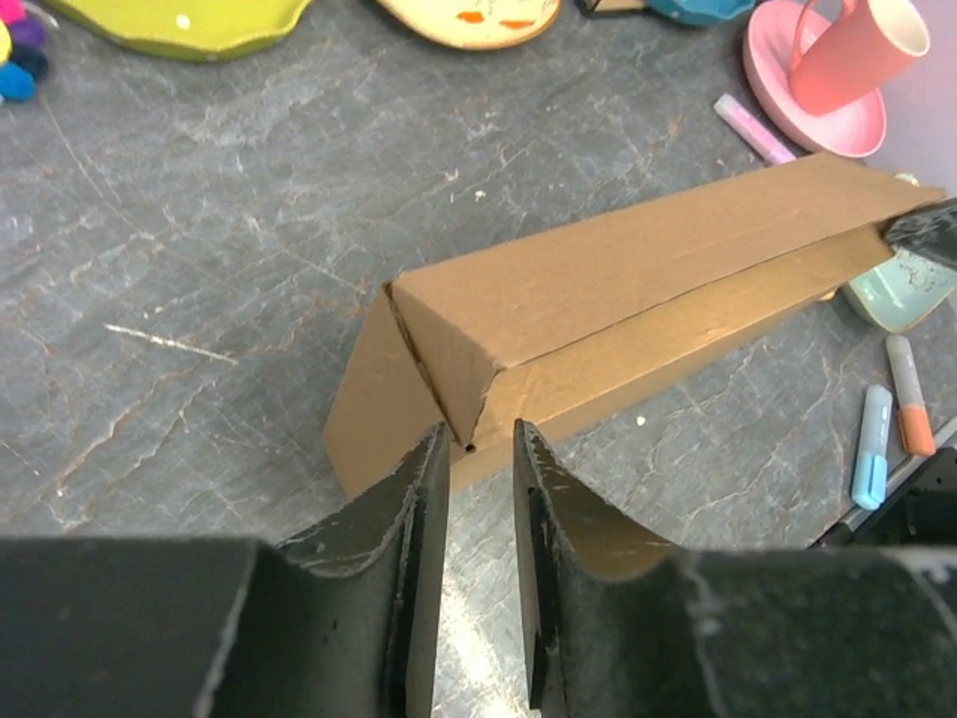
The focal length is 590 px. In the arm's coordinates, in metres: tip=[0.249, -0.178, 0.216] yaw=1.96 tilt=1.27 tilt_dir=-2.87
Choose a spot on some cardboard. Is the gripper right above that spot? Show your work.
Cardboard: at (562, 325)
Where the gripper would land: (347, 517)
Gap right in the picture ≈ 0.027 m
Gap up in the picture ≈ 0.035 m
Picture right, in the arm's axes = (cos(yaw), sin(yaw)) = (cos(1.96), sin(1.96)) = (-0.379, 0.925)
Picture up, in the arm's axes = (-sin(yaw), cos(yaw)) = (-0.925, -0.379)
Move = gap right × picture right + gap up × picture up = 0.027 × (-0.379, 0.925) + 0.035 × (-0.925, -0.379) = (-0.043, 0.012) m
Target = tip + move = (0.249, -0.178) + (-0.043, 0.012) = (0.206, -0.166) m
Length of the move = √((-0.043)² + 0.012²) = 0.045 m
Lined up (within 0.02 m)? 0.045 ≥ 0.02, so no
